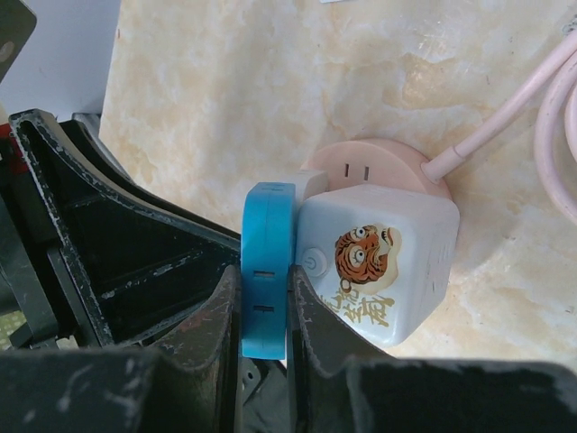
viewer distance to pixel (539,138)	17.8 centimeters
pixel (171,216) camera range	16.8 centimeters
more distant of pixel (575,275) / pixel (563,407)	pixel (575,275)
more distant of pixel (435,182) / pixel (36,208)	pixel (435,182)
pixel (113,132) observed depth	44.6 centimeters
